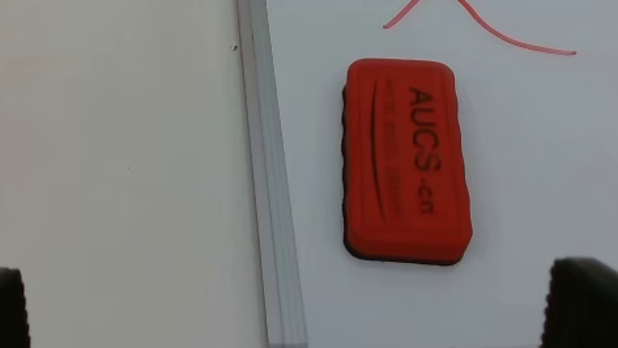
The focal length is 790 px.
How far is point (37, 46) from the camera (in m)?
0.467
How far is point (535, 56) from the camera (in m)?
0.470
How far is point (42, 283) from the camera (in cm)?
37.6
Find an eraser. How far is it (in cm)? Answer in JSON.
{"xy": [408, 160], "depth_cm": 39.6}
